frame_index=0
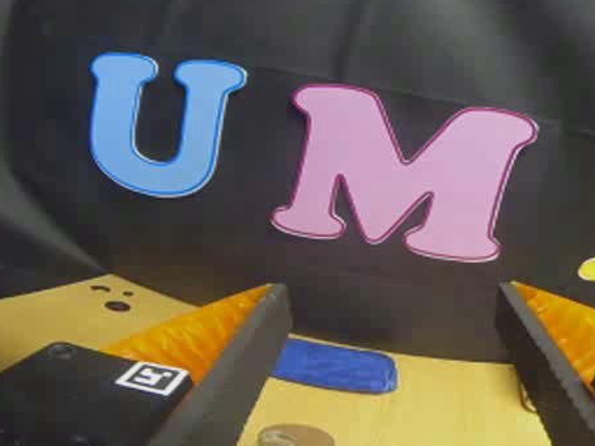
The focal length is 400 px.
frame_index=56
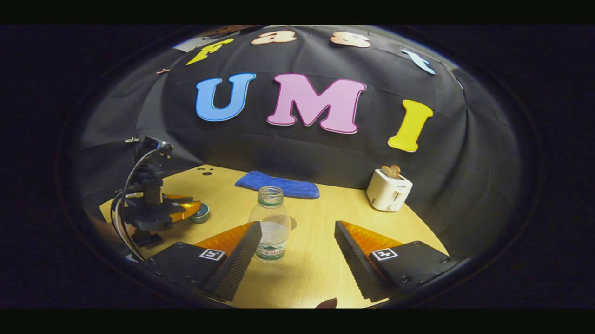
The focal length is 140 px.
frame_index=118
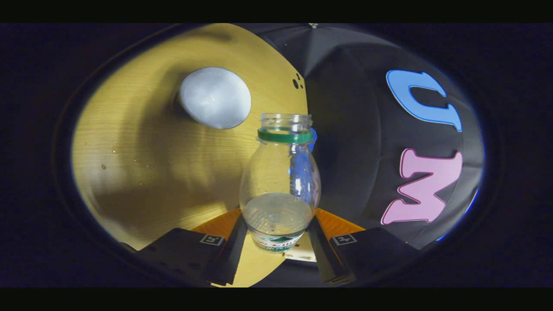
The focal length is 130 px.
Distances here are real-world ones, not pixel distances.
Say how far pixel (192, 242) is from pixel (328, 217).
0.122 m
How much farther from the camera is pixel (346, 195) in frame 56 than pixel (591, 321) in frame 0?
0.520 m
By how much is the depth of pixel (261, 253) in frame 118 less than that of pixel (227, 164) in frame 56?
0.438 m
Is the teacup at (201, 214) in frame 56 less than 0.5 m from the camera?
yes
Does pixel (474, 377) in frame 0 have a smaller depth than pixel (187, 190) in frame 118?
no
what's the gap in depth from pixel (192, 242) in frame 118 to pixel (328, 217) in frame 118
0.055 m
